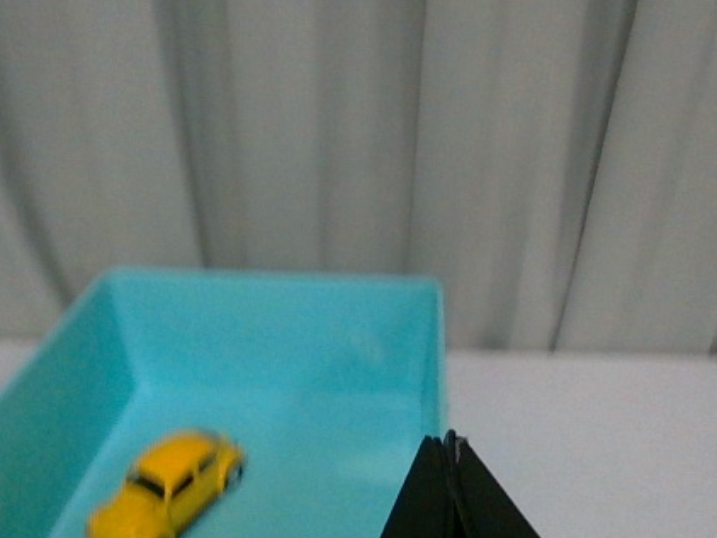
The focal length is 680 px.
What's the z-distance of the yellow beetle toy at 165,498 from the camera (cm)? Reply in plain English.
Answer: It's 37.4 cm away.
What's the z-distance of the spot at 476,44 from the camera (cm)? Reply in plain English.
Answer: It's 43.3 cm away.
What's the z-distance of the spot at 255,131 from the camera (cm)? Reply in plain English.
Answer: It's 47.0 cm away.
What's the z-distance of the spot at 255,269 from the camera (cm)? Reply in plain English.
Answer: It's 53.3 cm away.
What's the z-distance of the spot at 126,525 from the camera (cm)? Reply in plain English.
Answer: It's 36.4 cm away.
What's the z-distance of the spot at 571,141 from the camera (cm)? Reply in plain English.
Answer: It's 47.4 cm away.
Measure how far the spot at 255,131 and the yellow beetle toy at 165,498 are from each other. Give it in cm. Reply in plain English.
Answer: They're about 24.5 cm apart.
